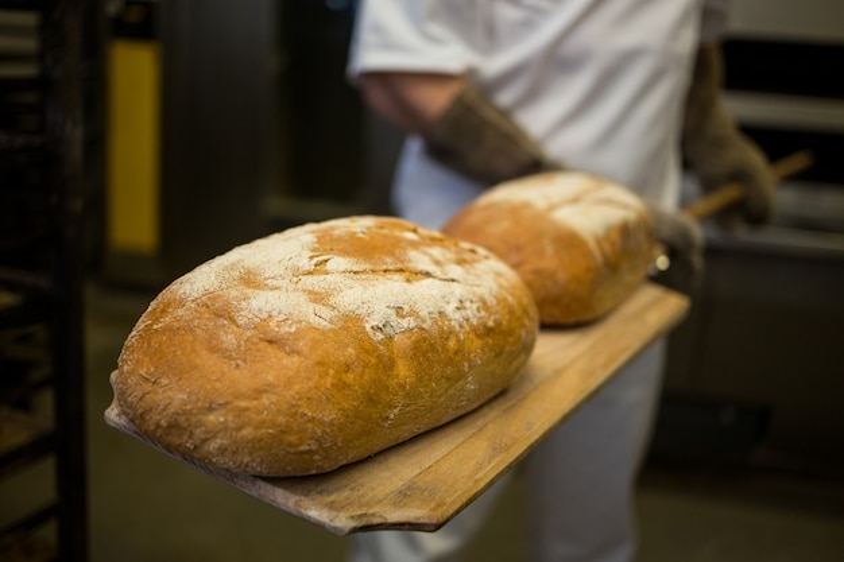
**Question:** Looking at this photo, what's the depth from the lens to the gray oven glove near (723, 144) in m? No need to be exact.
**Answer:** 1.8

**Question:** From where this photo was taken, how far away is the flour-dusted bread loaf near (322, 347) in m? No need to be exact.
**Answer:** 1.0

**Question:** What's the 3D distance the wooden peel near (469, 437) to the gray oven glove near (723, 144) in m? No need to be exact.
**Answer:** 0.9

